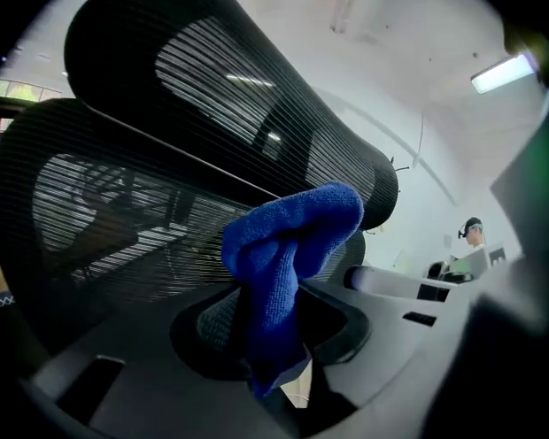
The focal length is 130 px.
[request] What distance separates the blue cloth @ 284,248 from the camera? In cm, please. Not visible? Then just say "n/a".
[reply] 9 cm
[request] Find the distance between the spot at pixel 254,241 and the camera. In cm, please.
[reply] 8 cm
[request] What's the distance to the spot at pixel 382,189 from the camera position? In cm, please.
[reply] 17 cm
